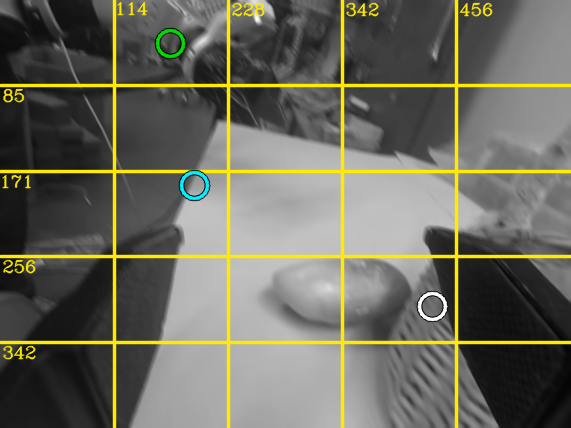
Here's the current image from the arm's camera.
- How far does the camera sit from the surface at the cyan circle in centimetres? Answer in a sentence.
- It's roughly 45.4 centimetres from the lens.
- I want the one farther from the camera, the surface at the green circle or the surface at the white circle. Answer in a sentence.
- The surface at the green circle is further.
